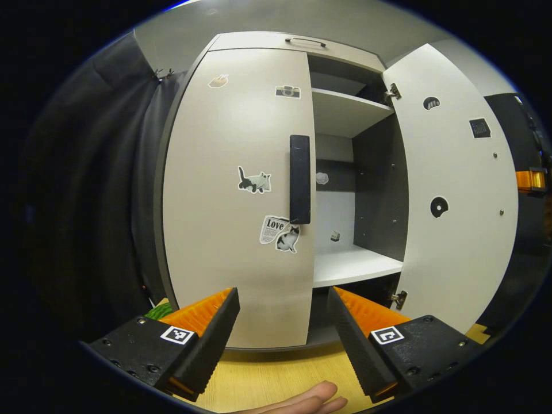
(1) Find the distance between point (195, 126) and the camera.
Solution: 26.0 cm.
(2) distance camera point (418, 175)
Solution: 29.8 cm.
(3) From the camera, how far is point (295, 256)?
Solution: 28.1 cm.
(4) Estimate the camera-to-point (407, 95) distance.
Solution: 26.5 cm.
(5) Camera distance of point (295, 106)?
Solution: 28.2 cm.
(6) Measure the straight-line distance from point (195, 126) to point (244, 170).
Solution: 12.7 cm.
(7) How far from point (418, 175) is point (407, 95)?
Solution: 22.6 cm.
